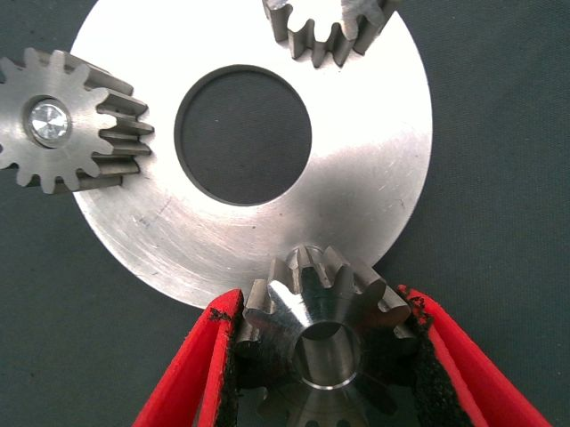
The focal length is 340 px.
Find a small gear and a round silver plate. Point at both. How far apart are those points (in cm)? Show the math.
Small gear: pixel (72, 131), depth ≈ 9.9 cm
Round silver plate: pixel (197, 246), depth ≈ 13.1 cm
Difference in the image plane ≈ 4.7 cm
Depth difference = 13.1 − 9.9 = 3.2 cm
Total distance = √(difference in the image plane² + depth difference²) = √(4.7² + 3.2²) = 5.7 cm
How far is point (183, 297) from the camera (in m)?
0.13
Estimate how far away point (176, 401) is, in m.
0.06
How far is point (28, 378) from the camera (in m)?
0.15
